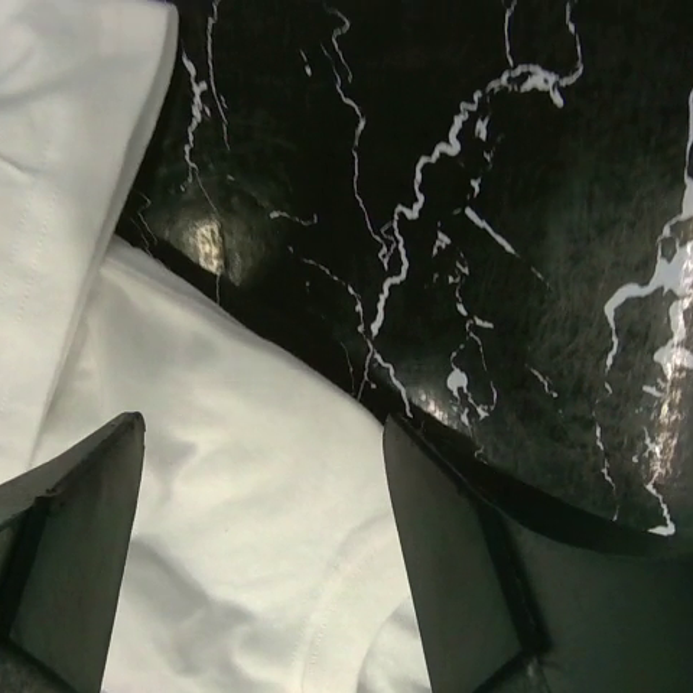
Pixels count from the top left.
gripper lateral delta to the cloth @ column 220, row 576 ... Left by 1.7 centimetres
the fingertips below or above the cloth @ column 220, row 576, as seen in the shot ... Above
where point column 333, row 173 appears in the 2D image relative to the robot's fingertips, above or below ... Above
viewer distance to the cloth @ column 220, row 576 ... 21.7 centimetres
